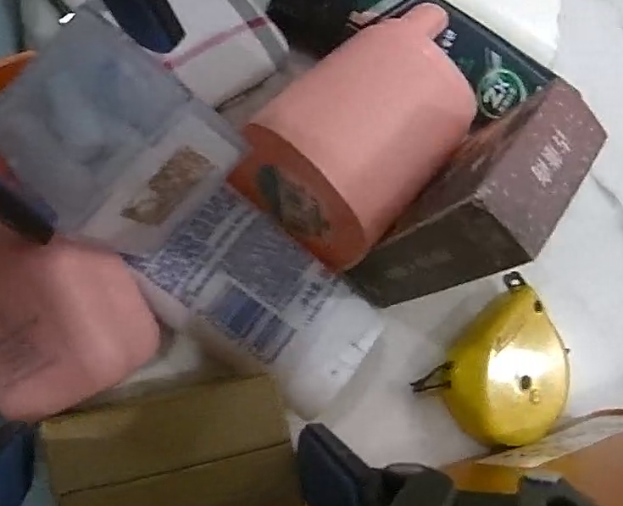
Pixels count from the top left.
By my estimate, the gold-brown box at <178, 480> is thirteen centimetres from the camera.
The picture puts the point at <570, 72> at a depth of twenty-five centimetres.
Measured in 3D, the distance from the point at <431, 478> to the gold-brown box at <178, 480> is six centimetres.
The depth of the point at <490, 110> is nineteen centimetres.
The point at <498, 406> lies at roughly eighteen centimetres from the camera.
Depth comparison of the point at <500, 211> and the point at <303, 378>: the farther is the point at <303, 378>.
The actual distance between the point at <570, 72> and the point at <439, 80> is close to twelve centimetres.
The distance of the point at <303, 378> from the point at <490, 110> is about ten centimetres.
